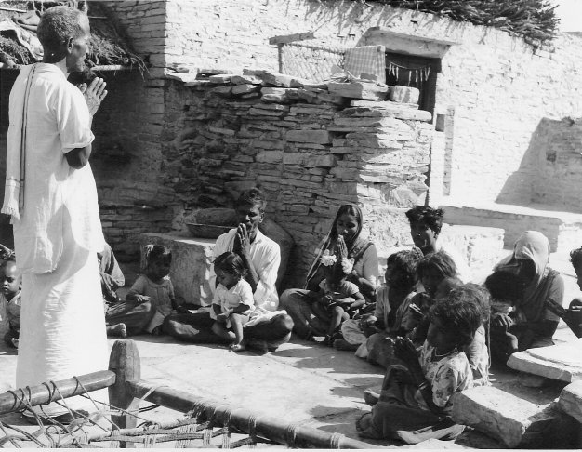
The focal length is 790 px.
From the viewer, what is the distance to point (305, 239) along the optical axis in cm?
755

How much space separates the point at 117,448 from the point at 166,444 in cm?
33

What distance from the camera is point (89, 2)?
9258 mm

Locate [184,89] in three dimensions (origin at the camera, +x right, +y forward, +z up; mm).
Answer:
(-1187, 8805, 1519)

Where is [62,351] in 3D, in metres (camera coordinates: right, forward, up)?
(-1.11, 3.83, -0.61)

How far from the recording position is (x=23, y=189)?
12.4 ft

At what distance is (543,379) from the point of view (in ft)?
12.2

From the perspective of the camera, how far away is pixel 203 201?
8359 millimetres

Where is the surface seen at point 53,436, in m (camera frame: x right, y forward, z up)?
(-0.89, 2.95, -0.79)

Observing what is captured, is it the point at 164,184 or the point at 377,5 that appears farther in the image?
the point at 377,5

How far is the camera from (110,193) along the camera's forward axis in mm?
9070

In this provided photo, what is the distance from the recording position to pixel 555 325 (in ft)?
18.3

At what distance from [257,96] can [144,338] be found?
9.99 feet

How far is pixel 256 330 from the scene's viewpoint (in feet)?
19.2

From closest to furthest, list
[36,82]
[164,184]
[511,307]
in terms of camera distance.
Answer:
[36,82] → [511,307] → [164,184]

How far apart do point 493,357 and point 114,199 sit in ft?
16.2

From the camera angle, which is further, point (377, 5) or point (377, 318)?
point (377, 5)

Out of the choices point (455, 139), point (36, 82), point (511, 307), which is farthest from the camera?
point (455, 139)

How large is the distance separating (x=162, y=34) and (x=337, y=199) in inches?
122

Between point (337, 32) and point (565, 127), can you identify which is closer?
point (337, 32)

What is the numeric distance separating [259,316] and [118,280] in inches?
50.8

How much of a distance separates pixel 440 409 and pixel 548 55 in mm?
12411

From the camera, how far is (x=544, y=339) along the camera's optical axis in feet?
18.3
